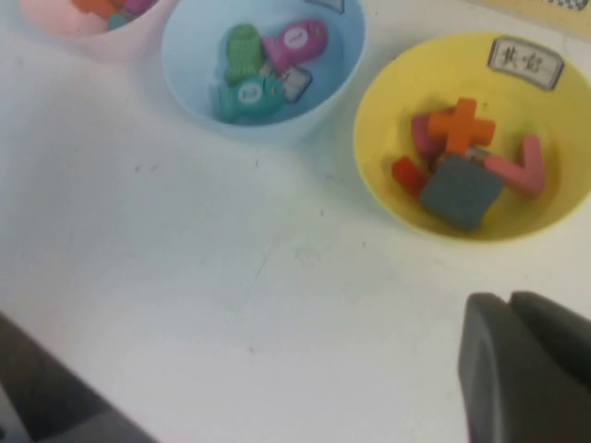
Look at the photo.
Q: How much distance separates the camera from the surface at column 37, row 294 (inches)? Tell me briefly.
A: The depth is 14.1 inches.
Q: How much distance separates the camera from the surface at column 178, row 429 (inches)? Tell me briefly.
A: The depth is 12.3 inches.
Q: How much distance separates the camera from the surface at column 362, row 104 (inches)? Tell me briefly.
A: The depth is 12.3 inches.
